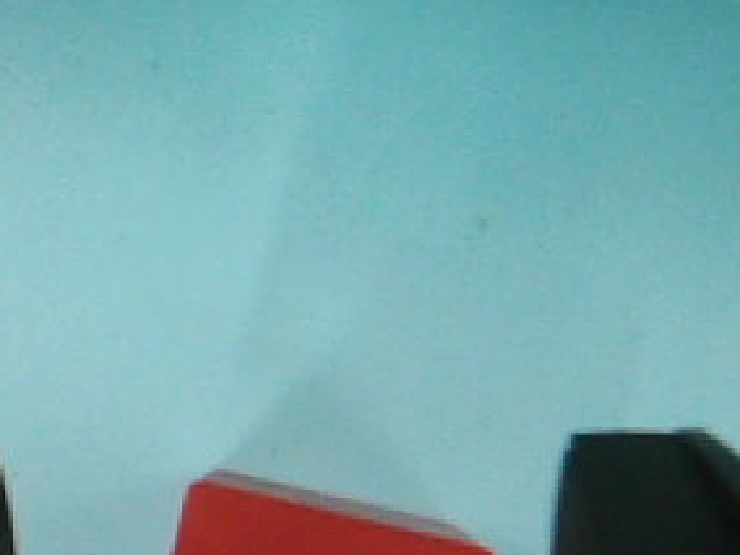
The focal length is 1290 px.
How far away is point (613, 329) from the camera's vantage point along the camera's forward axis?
19.5cm

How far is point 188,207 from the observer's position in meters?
0.19

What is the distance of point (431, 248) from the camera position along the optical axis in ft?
0.64

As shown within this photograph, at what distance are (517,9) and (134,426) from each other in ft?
0.28

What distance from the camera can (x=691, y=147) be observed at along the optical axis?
0.20m

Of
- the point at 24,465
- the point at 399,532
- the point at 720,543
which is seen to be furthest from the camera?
the point at 24,465

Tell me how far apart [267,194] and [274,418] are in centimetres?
3.3

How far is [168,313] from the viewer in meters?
0.19

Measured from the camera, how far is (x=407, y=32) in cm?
19.8

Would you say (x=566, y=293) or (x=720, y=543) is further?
(x=566, y=293)

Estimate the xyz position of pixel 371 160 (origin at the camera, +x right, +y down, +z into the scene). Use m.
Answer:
(0.000, -0.018, 0.195)

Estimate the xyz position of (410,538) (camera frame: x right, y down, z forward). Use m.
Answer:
(0.005, 0.030, 0.152)

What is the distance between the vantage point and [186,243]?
191 millimetres

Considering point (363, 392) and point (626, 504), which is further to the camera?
point (363, 392)

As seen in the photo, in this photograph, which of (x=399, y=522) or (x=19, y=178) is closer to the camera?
(x=399, y=522)

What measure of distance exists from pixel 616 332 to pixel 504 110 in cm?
3.7

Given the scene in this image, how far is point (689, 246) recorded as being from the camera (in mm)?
198

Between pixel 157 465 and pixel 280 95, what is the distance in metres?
0.06

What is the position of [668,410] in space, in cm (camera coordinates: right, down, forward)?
(4.3, 1.9, 19.4)

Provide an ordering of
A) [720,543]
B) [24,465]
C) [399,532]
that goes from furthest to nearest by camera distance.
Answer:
[24,465]
[399,532]
[720,543]

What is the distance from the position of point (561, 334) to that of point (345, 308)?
0.105ft

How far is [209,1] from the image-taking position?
19.5cm

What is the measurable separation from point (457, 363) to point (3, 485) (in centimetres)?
9.3
